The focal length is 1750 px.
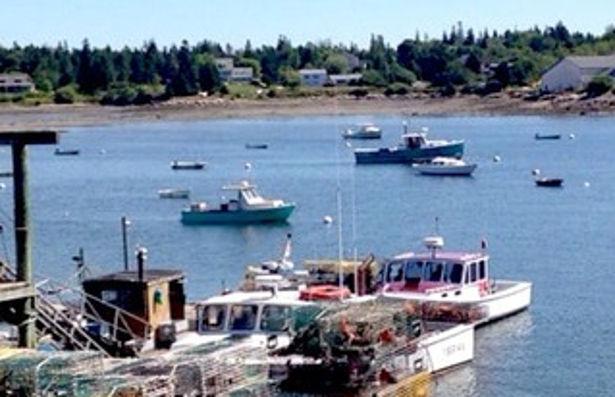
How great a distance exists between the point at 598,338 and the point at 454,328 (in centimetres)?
590

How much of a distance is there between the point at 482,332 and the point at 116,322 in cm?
1832

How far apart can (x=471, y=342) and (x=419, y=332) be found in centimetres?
2833

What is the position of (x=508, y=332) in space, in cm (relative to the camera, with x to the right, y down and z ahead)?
(623, 417, 5443)

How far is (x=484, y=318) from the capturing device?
2165 inches

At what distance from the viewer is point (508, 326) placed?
55.5 metres

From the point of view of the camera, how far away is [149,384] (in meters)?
15.6

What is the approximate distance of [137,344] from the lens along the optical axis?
36250 millimetres

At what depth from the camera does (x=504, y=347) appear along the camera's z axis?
51.7 meters

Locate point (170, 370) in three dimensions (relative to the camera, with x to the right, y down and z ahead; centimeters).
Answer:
(-128, 161, 1629)

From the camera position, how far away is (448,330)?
161 feet

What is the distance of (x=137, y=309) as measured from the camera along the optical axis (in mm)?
40099

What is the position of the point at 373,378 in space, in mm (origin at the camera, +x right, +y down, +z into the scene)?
(757, 2082, 20164)

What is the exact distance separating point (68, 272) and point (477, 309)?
19.1 m

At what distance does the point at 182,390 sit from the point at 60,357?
1.25 m

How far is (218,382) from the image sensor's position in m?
17.0

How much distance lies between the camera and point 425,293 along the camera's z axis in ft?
180
